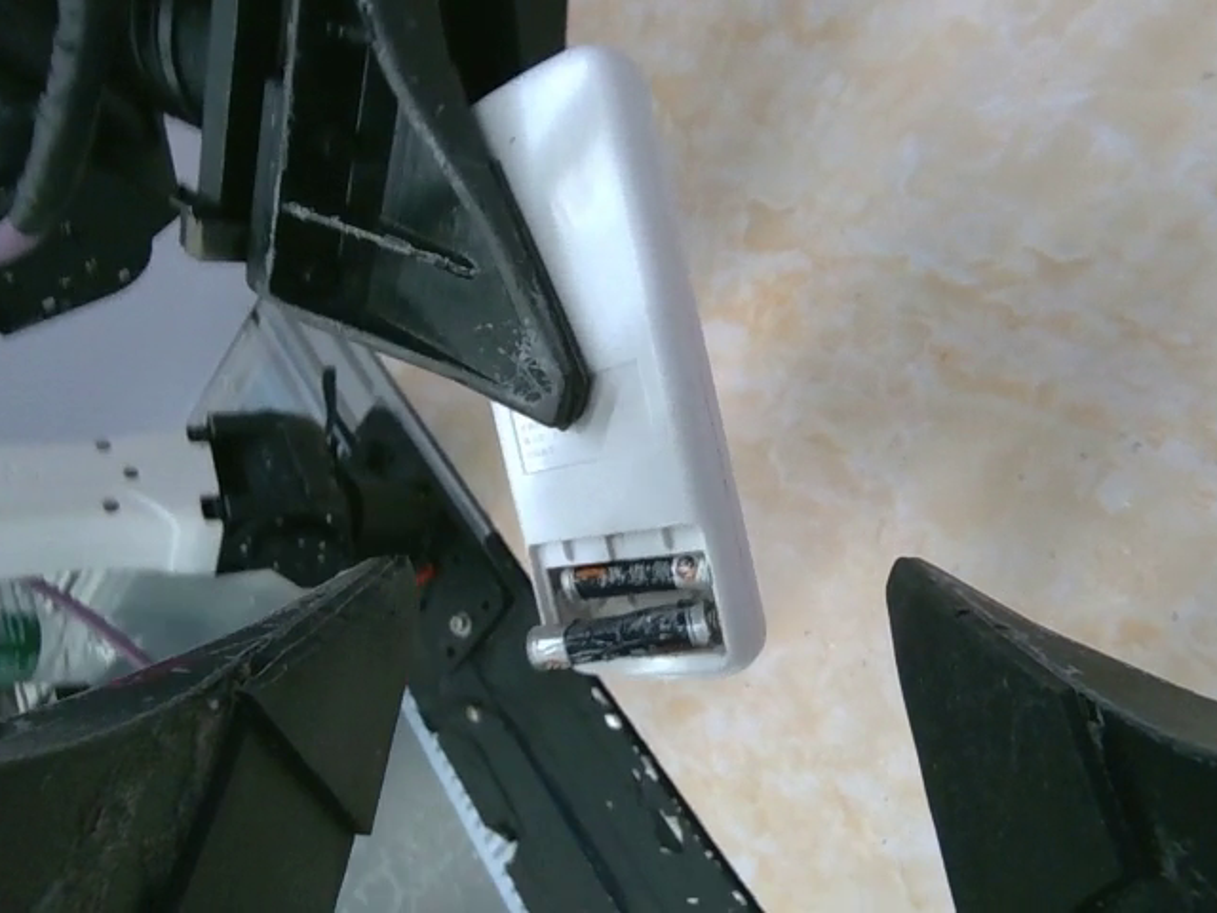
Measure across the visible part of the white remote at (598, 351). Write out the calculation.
True size ≈ 12.9 cm
Edges: (550, 60), (652, 676)
Apparent size = √((652 − 550)² + (676 − 60)²) = 624 px
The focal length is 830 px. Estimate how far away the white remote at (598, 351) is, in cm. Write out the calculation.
Distance from the camera = focal length × true size ÷ apparent size = 830 × 12.9 ÷ 624 = 17.2 cm
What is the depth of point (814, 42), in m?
0.442
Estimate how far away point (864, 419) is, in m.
0.393
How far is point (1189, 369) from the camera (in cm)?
32.1
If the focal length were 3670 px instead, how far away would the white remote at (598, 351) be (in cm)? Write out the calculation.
Distance from the camera = focal length × true size ÷ apparent size = 3670 × 12.9 ÷ 624 = 75.9 cm
